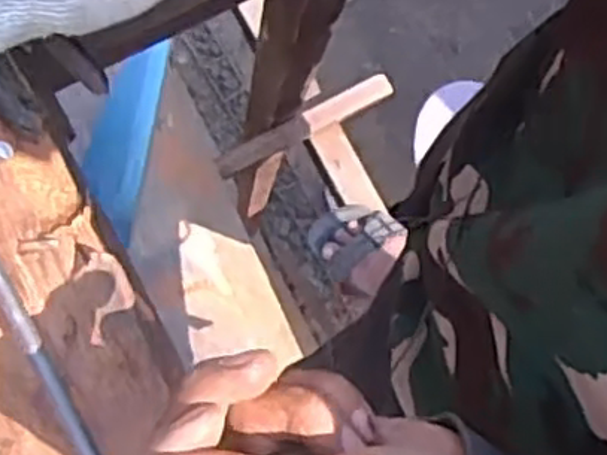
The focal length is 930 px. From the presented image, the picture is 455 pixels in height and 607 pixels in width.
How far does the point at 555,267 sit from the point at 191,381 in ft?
0.41

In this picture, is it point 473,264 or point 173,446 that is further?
point 473,264

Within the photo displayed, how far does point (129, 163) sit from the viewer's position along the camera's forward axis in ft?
4.10

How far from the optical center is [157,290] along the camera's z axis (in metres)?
1.19

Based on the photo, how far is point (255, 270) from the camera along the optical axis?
1258 mm

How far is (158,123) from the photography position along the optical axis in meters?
1.30

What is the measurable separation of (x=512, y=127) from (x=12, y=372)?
25.2 cm

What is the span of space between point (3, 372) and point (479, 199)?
225 millimetres

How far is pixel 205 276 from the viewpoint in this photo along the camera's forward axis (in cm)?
125.7

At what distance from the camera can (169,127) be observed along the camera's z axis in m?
1.31

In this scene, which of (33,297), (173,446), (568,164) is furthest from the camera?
(33,297)

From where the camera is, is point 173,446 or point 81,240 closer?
point 173,446

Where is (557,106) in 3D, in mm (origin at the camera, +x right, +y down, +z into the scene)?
(102, -49, 382)

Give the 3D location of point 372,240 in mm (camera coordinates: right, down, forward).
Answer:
(94, 18, 1310)

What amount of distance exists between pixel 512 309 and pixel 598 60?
9.9 centimetres

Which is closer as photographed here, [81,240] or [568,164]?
[568,164]

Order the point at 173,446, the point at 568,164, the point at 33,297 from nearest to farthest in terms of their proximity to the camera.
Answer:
the point at 173,446 → the point at 568,164 → the point at 33,297

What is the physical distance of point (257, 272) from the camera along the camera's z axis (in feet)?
4.13

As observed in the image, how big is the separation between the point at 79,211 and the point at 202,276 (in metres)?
0.82

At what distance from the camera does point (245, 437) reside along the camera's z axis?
12.19 inches

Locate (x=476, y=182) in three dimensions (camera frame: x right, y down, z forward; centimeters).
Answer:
(8.1, -2.2, 44.7)

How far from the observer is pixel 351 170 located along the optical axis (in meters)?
1.35

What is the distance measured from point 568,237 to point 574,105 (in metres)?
0.08
